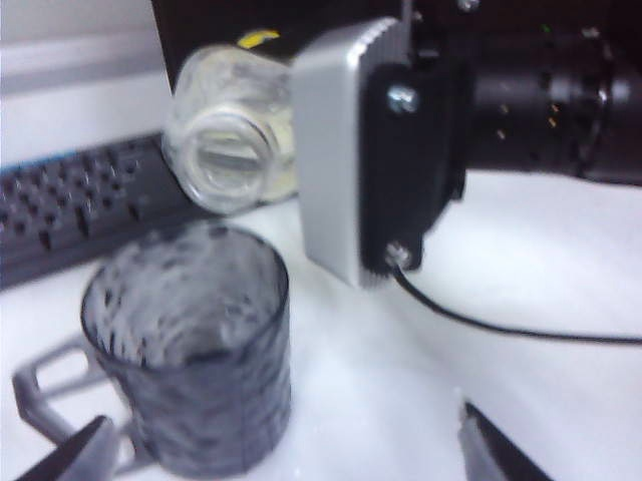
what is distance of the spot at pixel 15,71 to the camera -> Its depth is about 13.8 in.
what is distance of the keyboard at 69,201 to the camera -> Its depth is about 13.1 in.
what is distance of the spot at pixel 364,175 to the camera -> Its depth is about 4.7 in.
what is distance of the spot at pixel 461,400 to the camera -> Its depth is about 9.7 in.
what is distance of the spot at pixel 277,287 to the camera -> Its depth is about 7.6 in.
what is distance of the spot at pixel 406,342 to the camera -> Its depth is about 10.8 in.
